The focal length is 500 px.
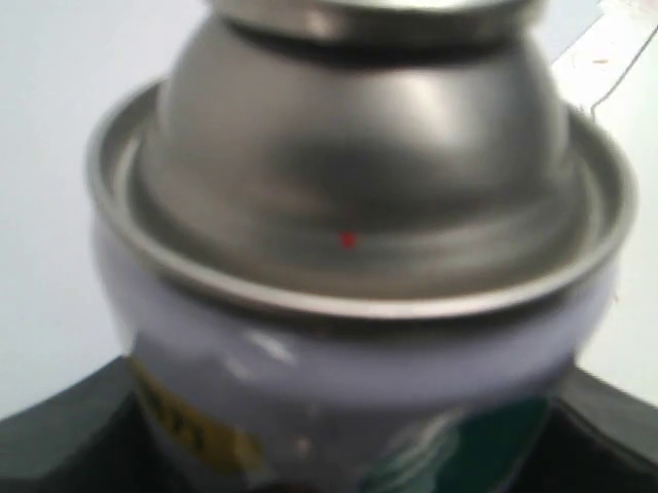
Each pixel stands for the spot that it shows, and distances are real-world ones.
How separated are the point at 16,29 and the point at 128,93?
6.3 cm

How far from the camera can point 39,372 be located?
0.173 meters

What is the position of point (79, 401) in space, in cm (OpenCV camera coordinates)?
(-3.8, 2.7, 7.9)

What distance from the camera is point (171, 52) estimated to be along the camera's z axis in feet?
0.710

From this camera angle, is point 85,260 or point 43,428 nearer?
point 43,428

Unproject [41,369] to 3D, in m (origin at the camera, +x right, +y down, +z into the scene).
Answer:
(-0.097, 0.049, 0.174)

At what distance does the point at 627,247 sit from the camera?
0.601ft

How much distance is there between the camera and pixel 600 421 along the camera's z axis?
0.250 feet

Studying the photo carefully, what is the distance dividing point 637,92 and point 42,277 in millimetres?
238

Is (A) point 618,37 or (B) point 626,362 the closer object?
(B) point 626,362

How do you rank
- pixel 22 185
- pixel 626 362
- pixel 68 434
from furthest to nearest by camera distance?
pixel 22 185, pixel 626 362, pixel 68 434

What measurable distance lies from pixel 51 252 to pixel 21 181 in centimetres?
3.4

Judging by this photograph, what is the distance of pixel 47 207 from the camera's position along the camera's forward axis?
0.636 feet

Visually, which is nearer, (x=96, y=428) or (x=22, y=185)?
(x=96, y=428)

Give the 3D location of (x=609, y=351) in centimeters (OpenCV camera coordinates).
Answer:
(9.4, 4.3, 17.0)

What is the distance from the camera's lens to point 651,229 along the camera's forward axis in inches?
7.25

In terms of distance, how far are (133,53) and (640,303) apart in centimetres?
21.8

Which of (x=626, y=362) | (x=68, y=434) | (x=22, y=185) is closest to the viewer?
(x=68, y=434)

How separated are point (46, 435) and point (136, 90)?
17.0 centimetres

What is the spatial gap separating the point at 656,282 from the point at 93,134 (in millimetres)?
218

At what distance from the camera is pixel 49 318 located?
0.589ft

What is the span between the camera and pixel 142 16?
22.3 cm

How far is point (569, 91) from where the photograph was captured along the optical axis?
0.672ft
